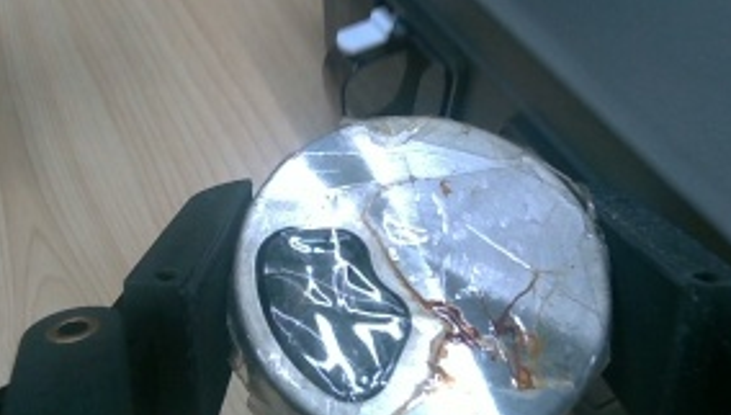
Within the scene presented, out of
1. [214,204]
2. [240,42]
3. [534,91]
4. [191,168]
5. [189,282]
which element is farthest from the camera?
[240,42]

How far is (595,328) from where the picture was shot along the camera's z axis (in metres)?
0.08

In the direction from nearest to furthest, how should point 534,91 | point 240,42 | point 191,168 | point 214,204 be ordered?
1. point 214,204
2. point 534,91
3. point 191,168
4. point 240,42

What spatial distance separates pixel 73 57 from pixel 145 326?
0.41 meters

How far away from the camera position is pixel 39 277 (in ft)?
1.01

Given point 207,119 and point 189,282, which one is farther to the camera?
point 207,119

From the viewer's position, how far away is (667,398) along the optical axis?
0.07 meters

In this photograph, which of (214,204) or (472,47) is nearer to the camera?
(214,204)

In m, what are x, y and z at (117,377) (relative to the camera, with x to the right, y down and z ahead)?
(-0.025, 0.017, 0.057)

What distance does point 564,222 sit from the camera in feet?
0.28

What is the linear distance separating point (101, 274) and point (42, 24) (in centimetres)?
24.6

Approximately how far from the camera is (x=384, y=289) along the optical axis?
0.08 metres

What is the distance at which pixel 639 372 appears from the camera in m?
0.08

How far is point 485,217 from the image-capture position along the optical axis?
87mm

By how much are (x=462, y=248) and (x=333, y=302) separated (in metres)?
0.02

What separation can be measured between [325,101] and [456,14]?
0.18 m

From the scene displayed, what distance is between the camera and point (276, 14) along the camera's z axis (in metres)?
0.43

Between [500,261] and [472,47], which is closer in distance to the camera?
[500,261]

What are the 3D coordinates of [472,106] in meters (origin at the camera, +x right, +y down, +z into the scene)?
(0.044, -0.042, 0.231)

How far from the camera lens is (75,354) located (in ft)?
0.20

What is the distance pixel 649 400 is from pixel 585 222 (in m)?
0.03

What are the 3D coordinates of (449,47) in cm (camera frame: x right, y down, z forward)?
(3.4, -6.4, 22.4)

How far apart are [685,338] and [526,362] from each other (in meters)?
0.02
